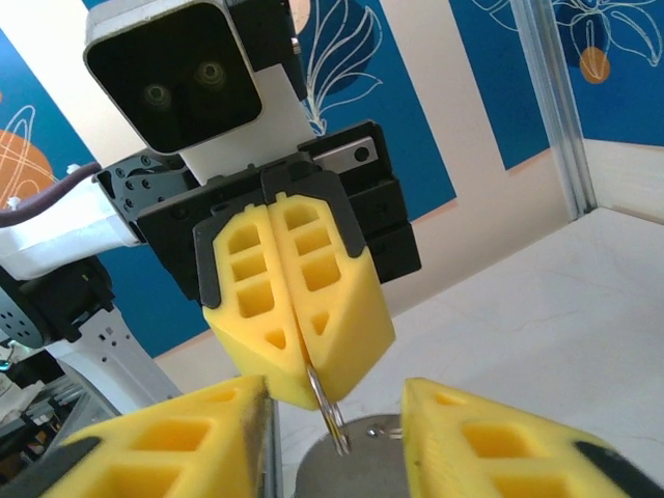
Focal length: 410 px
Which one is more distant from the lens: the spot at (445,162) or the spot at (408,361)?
The spot at (445,162), I'd say.
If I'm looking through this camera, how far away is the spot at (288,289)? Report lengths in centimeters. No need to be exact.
Its depth is about 11 centimetres.
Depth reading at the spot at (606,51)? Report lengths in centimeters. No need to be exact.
Its depth is about 61 centimetres.
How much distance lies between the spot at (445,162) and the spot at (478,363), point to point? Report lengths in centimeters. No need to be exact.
It comes to 37 centimetres.
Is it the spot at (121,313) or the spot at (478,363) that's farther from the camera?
The spot at (121,313) is further.
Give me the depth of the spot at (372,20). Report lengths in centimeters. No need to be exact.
Looks like 67 centimetres.
